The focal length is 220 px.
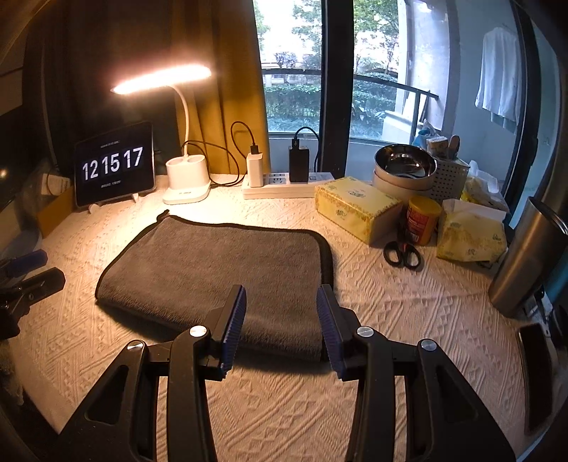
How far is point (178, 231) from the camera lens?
1.061 feet

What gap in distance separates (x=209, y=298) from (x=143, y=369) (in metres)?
0.172

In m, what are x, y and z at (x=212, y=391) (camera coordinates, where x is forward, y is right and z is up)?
(0.150, -0.062, -0.142)

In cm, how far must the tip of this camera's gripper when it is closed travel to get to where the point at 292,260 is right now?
14.6

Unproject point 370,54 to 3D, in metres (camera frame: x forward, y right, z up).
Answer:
(1.502, 0.881, 1.759)

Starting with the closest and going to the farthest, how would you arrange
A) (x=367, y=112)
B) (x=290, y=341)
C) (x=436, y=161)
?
(x=290, y=341) < (x=436, y=161) < (x=367, y=112)

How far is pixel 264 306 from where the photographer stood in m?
0.216

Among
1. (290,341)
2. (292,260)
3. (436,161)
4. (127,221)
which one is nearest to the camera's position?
(290,341)

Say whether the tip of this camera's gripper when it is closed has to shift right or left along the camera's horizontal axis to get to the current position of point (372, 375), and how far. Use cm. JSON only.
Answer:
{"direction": "right", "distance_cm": 2.7}

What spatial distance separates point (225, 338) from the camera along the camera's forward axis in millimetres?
74

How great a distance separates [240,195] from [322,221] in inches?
7.12

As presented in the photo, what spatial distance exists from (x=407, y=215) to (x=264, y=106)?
0.332 m

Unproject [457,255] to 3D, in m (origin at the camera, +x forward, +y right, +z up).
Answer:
(0.245, 0.259, -0.034)

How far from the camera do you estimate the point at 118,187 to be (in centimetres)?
41.4

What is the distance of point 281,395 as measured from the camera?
0.151 metres

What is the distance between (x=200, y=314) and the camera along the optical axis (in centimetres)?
19.1

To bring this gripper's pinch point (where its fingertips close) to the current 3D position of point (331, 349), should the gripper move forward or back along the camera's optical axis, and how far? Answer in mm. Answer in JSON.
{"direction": "back", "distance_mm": 50}

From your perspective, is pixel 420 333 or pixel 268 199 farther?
pixel 268 199

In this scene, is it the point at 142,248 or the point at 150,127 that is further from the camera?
the point at 150,127

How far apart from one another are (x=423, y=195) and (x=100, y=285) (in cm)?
50.7

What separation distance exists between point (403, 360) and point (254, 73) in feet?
1.460

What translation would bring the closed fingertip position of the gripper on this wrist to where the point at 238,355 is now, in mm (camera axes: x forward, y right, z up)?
(52, -42, -80)

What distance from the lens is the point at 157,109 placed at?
0.407 m

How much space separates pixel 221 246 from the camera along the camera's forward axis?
0.981 feet

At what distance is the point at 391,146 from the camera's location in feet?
1.185

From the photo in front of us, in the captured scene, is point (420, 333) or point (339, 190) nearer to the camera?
point (420, 333)

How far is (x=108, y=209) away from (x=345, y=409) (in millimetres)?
577
